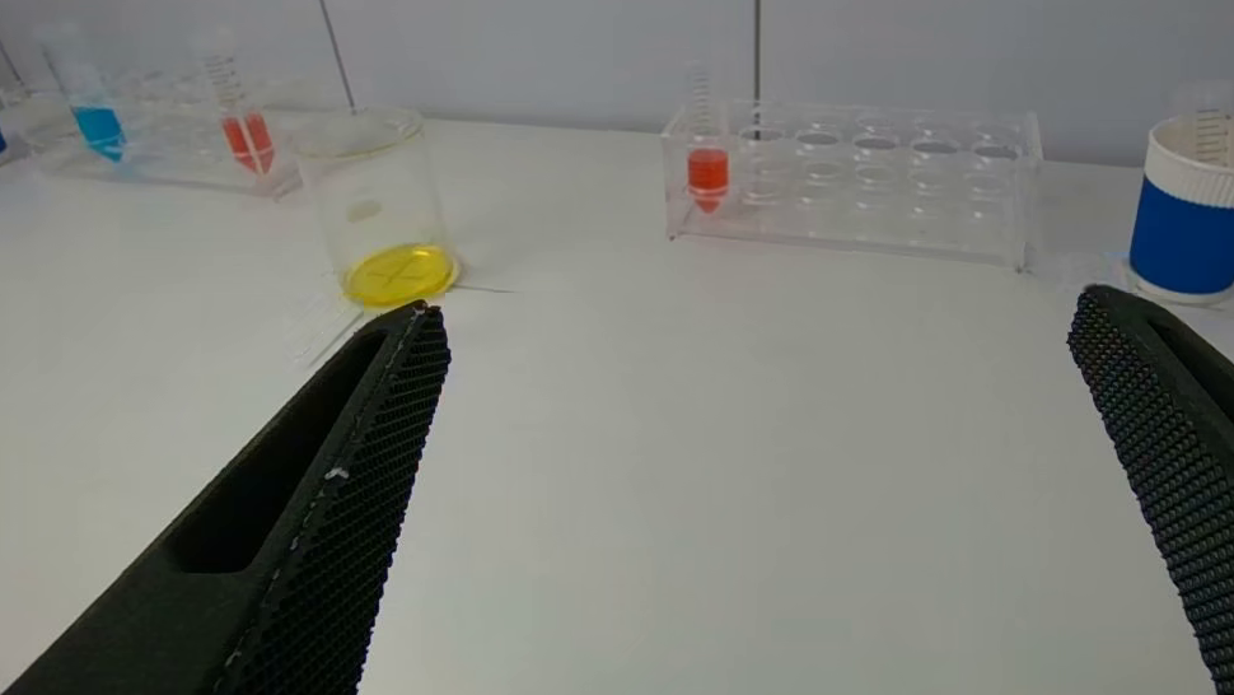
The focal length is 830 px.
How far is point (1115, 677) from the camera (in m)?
0.305
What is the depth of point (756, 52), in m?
0.676
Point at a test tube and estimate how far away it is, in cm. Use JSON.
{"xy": [64, 46], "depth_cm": 67.7}
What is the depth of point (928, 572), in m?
0.347
